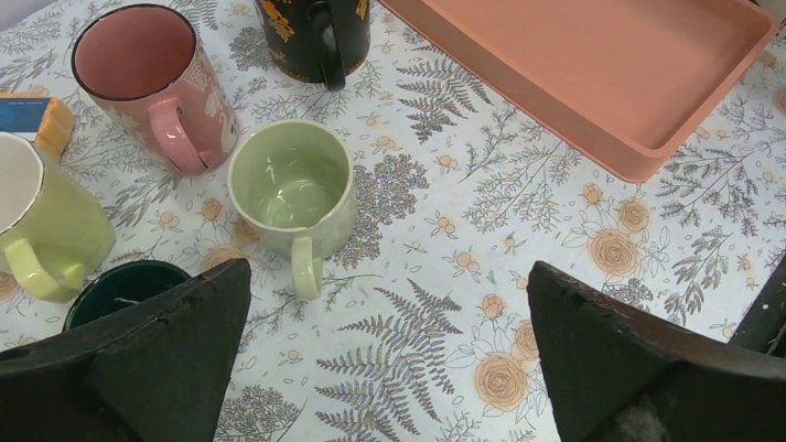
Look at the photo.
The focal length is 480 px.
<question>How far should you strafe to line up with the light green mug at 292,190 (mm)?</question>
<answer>85 mm to the left</answer>
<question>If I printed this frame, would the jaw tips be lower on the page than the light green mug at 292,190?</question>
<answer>yes</answer>
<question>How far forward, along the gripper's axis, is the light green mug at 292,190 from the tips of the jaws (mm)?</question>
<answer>198 mm</answer>
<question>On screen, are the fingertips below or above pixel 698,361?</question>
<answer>above</answer>
